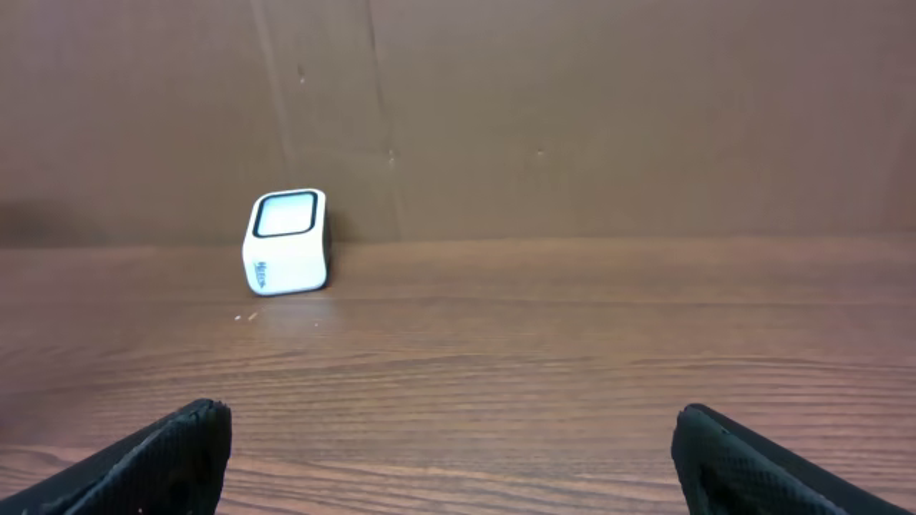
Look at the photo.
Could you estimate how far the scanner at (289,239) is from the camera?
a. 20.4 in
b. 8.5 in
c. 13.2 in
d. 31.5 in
a.
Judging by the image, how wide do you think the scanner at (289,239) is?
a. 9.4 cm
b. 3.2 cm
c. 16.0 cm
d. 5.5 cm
a.
